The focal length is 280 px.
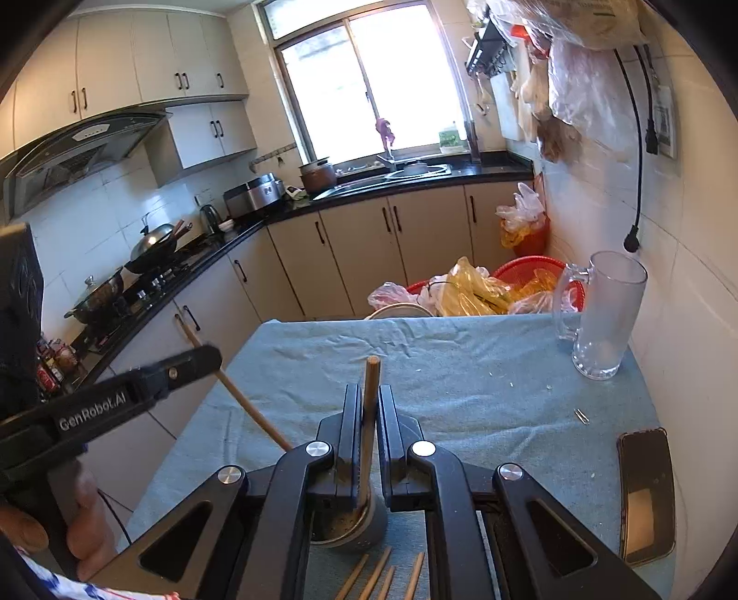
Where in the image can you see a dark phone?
(646, 494)

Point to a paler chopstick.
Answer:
(371, 379)

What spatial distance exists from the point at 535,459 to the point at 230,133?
7.028 ft

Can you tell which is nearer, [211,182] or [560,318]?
[560,318]

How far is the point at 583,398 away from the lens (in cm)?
26.7

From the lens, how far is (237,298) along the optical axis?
4.297ft

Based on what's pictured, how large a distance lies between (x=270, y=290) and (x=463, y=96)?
164.5 centimetres

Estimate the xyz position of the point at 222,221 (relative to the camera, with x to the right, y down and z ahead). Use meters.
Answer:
(-0.936, -0.644, 1.635)

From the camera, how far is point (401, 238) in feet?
4.487

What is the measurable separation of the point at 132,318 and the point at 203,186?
48.99 inches

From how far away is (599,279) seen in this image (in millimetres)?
234

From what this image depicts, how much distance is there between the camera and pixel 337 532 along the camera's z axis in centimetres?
15.9

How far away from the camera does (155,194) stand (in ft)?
4.128

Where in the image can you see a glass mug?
[600, 314]

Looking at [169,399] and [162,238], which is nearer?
[169,399]

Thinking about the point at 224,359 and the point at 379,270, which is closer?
the point at 224,359

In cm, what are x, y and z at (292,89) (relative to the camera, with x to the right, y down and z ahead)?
(-50.7, -163.1, 148.2)

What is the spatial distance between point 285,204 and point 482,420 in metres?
1.742

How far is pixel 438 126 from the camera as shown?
1461 mm

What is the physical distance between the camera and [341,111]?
5.107 feet

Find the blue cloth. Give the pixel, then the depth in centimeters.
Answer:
[461,369], 37.0 centimeters
